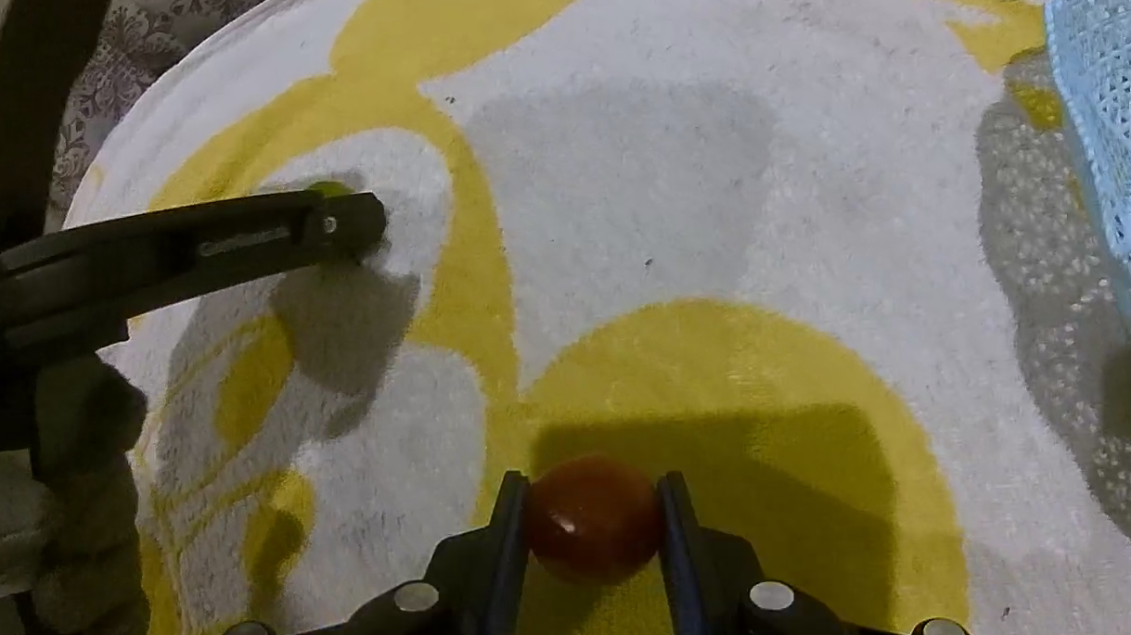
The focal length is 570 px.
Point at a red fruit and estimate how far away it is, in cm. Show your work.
Position in the image: (592, 516)
Edge pixels: (591, 583), (595, 455)
Span in the image = sqrt((595 - 591)^2 + (583 - 455)^2) = 128 px
True span: about 2.5 cm
Depth = focal length * true span / span in the image = 570 * 2.5 / 128 = 11.1 cm
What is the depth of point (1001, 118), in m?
0.140
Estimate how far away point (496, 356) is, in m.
0.171
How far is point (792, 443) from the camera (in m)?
0.136
